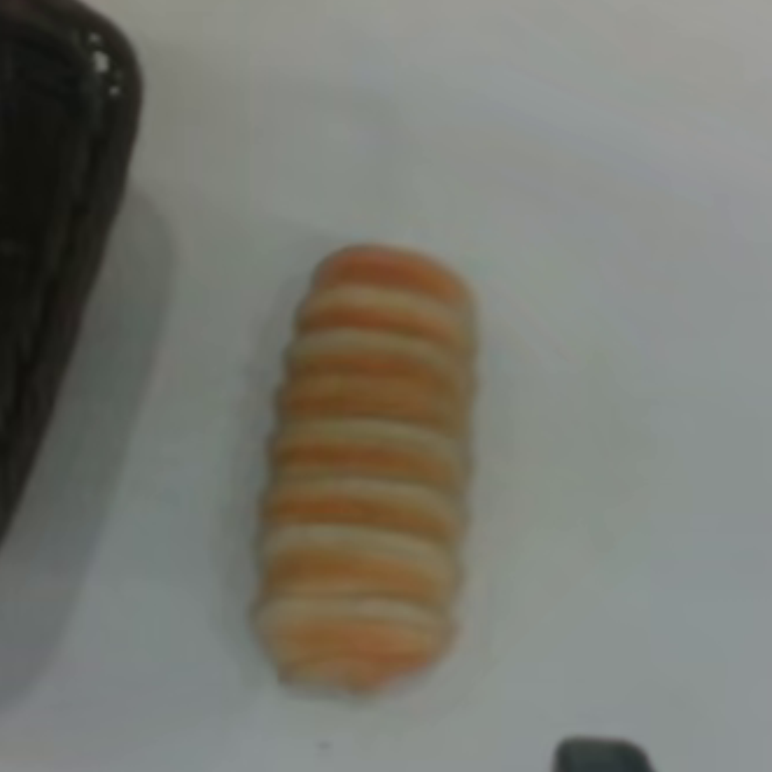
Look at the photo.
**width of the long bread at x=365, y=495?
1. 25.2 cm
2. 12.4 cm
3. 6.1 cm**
3

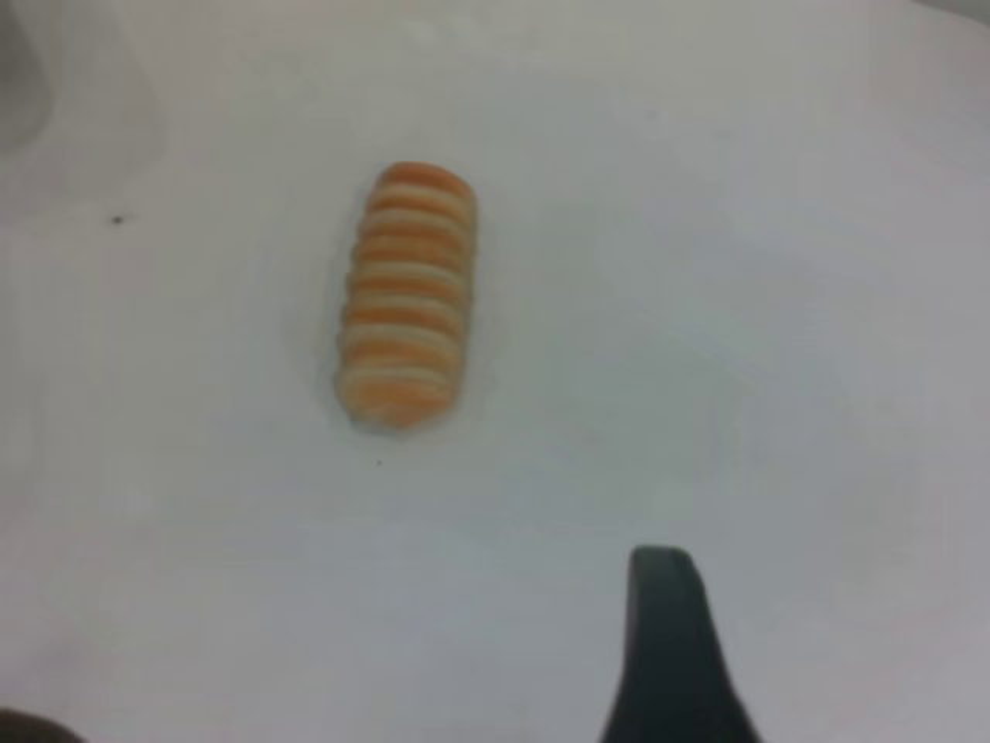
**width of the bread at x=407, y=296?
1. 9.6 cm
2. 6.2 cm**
2

